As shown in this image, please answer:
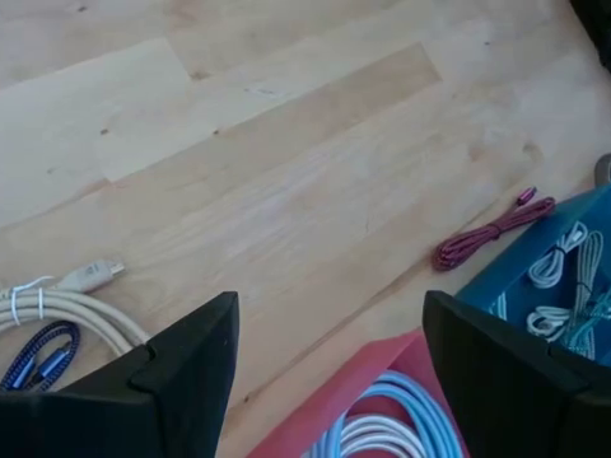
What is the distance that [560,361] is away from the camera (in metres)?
0.068

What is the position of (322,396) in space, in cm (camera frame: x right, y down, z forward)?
(1.3, 13.2, 32.3)

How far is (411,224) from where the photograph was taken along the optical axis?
0.399 m

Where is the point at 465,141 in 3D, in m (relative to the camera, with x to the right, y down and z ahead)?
(0.171, -0.094, 0.448)

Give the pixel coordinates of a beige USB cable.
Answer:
(9,312)

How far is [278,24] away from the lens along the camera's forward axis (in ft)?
1.260

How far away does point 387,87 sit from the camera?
42.1 centimetres

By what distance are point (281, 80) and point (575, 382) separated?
1.164ft

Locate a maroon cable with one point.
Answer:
[493, 229]

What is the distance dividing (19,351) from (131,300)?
0.074 m

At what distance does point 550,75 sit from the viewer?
52.9 centimetres

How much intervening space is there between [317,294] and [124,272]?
0.503 feet

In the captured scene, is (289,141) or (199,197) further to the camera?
(289,141)

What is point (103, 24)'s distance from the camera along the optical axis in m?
0.321

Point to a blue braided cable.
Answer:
(42, 359)

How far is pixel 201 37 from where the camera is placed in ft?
1.153

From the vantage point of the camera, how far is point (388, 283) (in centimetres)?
37.8

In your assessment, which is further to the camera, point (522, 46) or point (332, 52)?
point (522, 46)

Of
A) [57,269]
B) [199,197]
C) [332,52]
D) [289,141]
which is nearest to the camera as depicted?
[57,269]

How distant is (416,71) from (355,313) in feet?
0.866
